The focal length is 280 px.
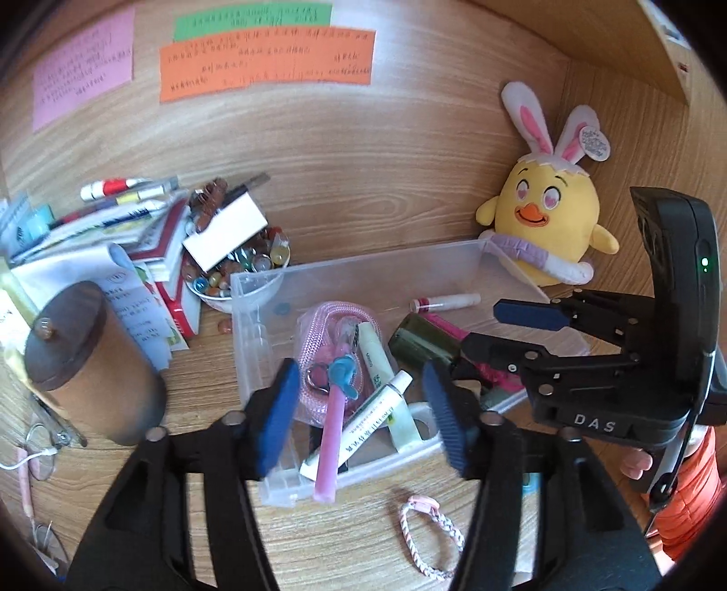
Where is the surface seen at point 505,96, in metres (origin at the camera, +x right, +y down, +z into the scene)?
(0.181, -0.252, 0.255)

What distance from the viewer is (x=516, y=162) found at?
34.4 centimetres

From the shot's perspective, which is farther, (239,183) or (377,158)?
(377,158)

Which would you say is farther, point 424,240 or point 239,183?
point 424,240

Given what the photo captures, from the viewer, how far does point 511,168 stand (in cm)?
35.0

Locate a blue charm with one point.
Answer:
(343, 372)

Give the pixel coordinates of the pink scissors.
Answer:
[500, 378]

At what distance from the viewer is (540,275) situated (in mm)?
292

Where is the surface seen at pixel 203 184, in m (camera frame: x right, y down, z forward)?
(-0.163, -0.112, 0.236)

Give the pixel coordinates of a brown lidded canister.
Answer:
[87, 359]

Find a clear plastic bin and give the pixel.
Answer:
[364, 264]

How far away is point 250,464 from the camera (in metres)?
0.063

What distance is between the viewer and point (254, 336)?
8.90 inches

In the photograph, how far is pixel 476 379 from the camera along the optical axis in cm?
20.1

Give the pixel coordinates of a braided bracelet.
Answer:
(427,537)

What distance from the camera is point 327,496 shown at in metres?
0.093

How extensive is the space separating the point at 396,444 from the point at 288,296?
0.149 metres

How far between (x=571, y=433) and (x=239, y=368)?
157 mm

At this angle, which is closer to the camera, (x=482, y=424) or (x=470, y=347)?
(x=482, y=424)

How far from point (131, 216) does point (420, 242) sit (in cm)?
35.2

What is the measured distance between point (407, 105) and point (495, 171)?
177mm

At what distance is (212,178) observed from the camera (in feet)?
0.776
